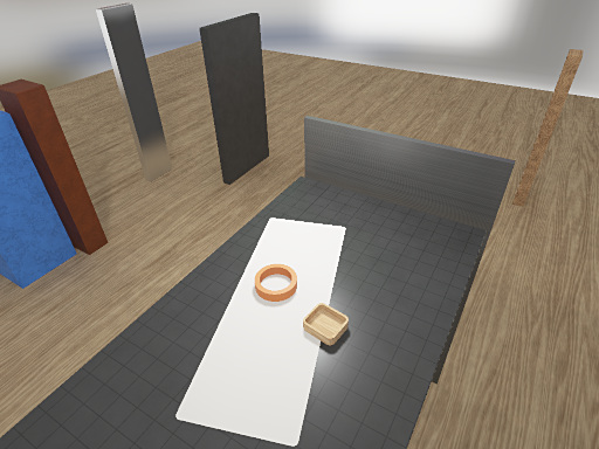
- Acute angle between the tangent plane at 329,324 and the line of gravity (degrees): 90
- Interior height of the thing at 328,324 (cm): 1.8
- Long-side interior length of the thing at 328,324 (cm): 6.9
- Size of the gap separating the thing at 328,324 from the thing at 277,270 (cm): 7.2
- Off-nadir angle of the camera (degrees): 52
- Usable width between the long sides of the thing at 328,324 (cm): 6.1
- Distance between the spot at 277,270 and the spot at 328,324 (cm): 19.3
